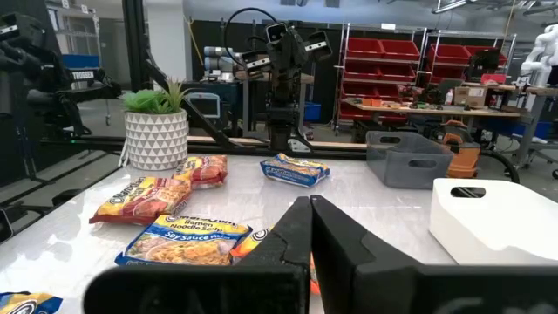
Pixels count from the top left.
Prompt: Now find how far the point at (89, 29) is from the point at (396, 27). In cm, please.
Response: 449.0 cm.

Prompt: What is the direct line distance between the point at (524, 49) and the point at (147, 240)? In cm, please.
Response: 545.5 cm.

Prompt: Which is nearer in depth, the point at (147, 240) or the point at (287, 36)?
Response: The point at (147, 240).

